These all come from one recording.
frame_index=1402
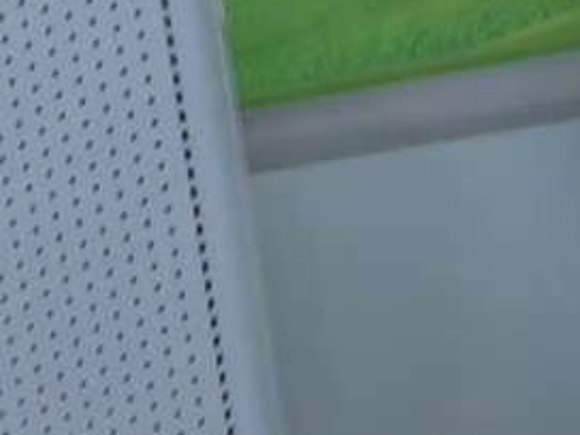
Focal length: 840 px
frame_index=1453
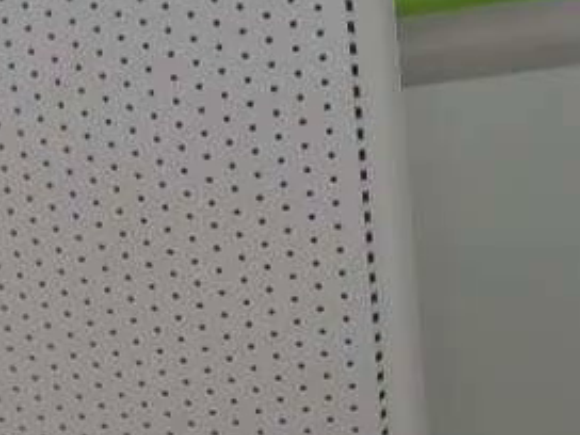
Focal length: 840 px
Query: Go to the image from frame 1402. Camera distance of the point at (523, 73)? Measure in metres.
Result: Approximately 1.124 meters.
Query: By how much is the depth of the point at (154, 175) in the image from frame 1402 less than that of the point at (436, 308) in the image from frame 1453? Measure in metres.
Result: 0.488 meters.
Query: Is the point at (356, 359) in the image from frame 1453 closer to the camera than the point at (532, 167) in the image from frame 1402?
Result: Yes.
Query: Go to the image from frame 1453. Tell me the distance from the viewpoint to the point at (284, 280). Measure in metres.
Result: Approximately 0.585 meters.
